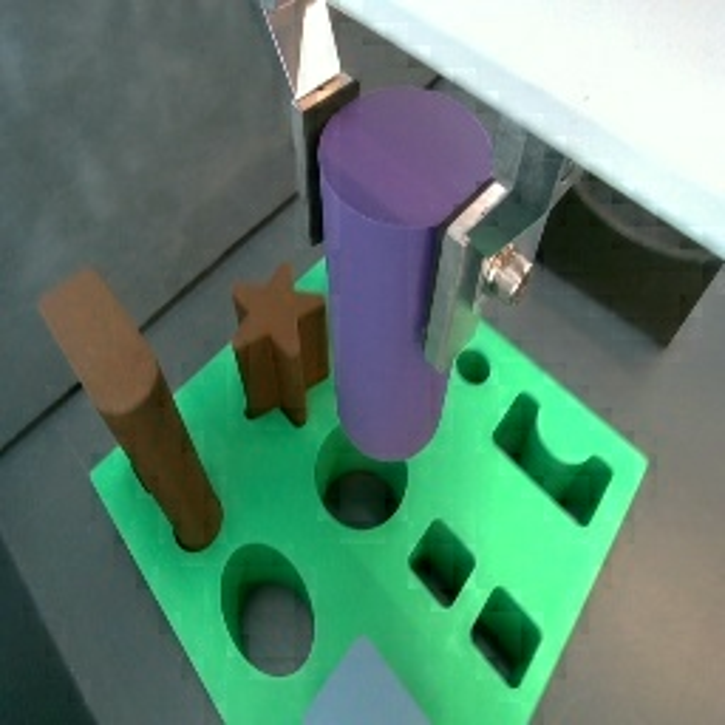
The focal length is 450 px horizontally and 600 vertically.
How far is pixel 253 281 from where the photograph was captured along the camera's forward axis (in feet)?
1.287

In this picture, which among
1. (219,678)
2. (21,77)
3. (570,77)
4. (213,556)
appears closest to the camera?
(570,77)

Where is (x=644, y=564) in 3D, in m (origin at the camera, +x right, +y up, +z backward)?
(0.184, -0.095, -0.278)

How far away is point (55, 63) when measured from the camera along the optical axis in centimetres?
32.5

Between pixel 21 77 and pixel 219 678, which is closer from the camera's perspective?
pixel 219 678

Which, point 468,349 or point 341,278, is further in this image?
point 468,349

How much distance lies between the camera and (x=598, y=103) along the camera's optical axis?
0.064 metres

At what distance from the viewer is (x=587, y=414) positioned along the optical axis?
27.1 cm

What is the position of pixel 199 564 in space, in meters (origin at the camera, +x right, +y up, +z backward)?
(-0.080, -0.078, -0.229)

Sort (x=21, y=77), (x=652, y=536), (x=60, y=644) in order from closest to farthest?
(x=60, y=644) < (x=652, y=536) < (x=21, y=77)

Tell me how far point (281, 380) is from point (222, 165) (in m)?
0.217

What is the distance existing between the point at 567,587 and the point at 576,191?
9.33 inches

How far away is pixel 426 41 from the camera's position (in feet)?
0.264

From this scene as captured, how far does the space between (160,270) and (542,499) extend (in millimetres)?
316

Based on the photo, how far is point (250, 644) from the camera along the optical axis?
0.258m

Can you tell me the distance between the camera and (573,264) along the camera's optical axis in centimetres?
38.1

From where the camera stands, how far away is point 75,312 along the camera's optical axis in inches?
6.81

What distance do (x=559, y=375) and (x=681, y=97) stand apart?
312 millimetres

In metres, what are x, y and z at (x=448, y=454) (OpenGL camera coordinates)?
(0.055, -0.039, -0.259)

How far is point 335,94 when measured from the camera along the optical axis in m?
0.140

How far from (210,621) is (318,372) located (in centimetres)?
11.9

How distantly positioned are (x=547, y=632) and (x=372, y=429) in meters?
0.122

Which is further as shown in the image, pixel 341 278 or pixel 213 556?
pixel 213 556
